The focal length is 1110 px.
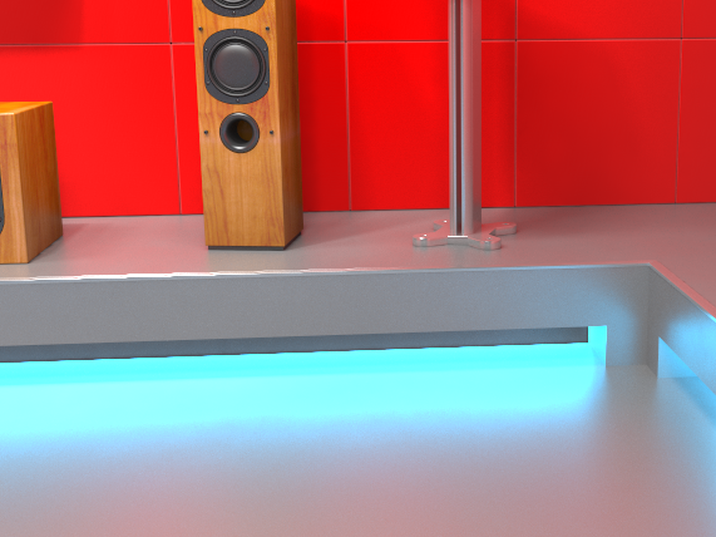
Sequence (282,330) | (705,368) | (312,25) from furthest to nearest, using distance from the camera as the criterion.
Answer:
(312,25)
(282,330)
(705,368)

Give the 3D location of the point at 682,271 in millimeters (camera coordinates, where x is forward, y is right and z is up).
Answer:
(2494, 742, -8)

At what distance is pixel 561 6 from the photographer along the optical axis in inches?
127

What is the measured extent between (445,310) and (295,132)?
26.1 inches

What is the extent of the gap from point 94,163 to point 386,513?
177 cm

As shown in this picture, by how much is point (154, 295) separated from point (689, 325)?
3.91 feet

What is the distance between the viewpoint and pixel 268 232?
2.81m

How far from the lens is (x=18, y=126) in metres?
2.69

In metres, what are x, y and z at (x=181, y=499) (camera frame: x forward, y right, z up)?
(2.00, -0.31, -0.41)

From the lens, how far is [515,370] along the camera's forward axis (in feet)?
8.62

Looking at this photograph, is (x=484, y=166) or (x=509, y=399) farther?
(x=484, y=166)

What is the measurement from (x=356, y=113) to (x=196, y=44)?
0.68 m

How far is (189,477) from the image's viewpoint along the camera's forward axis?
2093 mm

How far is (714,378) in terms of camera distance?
213 cm

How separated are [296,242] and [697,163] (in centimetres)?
129

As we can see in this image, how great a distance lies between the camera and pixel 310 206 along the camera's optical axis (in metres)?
3.34

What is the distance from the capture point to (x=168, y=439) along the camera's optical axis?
2.28 metres

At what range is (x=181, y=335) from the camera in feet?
8.55

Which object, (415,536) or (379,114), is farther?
(379,114)

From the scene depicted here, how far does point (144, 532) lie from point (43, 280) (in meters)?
0.88

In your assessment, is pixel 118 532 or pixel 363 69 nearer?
pixel 118 532

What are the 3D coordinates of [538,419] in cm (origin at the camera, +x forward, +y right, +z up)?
(231, 38, -32)

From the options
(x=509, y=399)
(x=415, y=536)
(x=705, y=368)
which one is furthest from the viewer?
(x=509, y=399)
